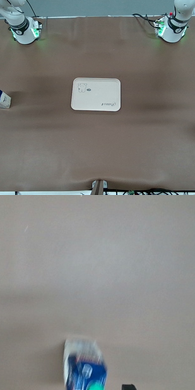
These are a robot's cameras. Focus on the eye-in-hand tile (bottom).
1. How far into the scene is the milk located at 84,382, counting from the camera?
approx. 41.6 centimetres
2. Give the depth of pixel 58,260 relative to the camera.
approx. 58.4 centimetres
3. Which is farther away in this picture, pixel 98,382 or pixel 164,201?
pixel 164,201
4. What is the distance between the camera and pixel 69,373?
approx. 45.2 centimetres
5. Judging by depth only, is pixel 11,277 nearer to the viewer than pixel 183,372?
yes
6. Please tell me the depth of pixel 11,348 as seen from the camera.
approx. 57.8 centimetres
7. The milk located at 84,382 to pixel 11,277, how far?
approx. 30.6 centimetres
